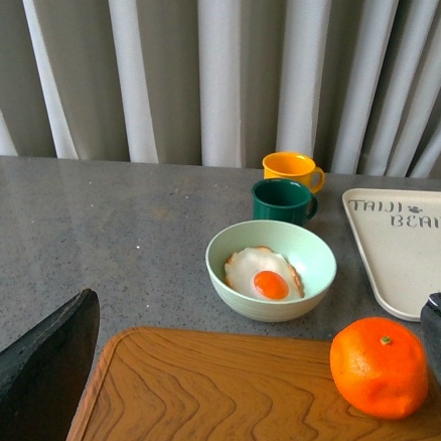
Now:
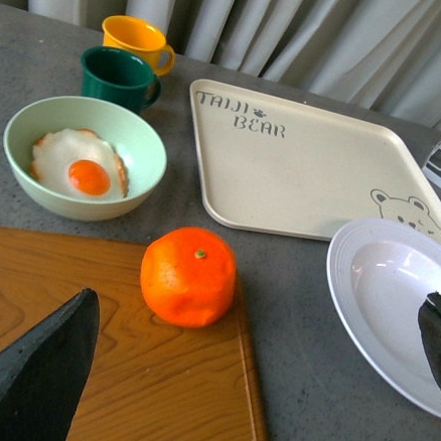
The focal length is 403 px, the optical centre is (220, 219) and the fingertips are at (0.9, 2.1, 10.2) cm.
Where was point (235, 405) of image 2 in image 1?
out of view
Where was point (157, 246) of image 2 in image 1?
[342, 336]
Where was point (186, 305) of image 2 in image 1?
[381, 391]
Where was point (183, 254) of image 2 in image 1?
[369, 341]
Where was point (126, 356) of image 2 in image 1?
out of view
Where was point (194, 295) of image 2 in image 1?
[388, 380]
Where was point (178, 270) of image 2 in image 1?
[367, 356]
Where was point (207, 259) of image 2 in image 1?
[394, 344]
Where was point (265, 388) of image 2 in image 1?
out of view
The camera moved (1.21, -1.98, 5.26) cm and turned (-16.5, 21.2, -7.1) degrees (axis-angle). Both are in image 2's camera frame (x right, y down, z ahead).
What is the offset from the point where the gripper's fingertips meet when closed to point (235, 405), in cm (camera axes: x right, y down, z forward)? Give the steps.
Match in image 1: out of view, so can't triangulate
Estimated depth ~ 28.5 cm
Right of the camera = (x - centre x) * depth / focal length = (235 - 220) * 28.5 / 403 = 1.1 cm
Down from the camera = (y - centre y) * depth / focal length = (405 - 219) * 28.5 / 403 = 13.2 cm
Offset = (right, down, depth) - fingertips = (1.1, 13.2, 28.5) - (0.9, 2.1, 10.2) = (0.2, 11.1, 18.3) cm
Between the fingers? no
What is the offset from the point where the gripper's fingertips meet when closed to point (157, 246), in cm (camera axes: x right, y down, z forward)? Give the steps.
Match in image 1: (342, 336)
Lens distortion: small
Without the rotation = (342, 336) rotated by (16.5, -21.2, 7.1) degrees = (180, 218)
Parallax in y = 218 - 246 = -28 px
Pixels from centre = 218 - 219 = -1 px
Depth = (focal length * move down - pixels from centre * move ahead) / parallax = (403 * (-1.98) - (-1) * 5.26) / (-28) = (-797.94 - (-5.26)) / (-28) = -792.68 / (-28) = 28.3 cm
Right of the camera = (x - centre x) * depth / focal length = (157 - 220) * 28.3 / 403 = -4.4 cm
Down from the camera = (y - centre y) * depth / focal length = (246 - 219) * 28.3 / 403 = 1.9 cm
Offset = (right, down, depth) - fingertips = (-4.4, 1.9, 28.3) - (0.9, 2.1, 10.2) = (-5.3, -0.2, 18.1) cm
Between the fingers? no
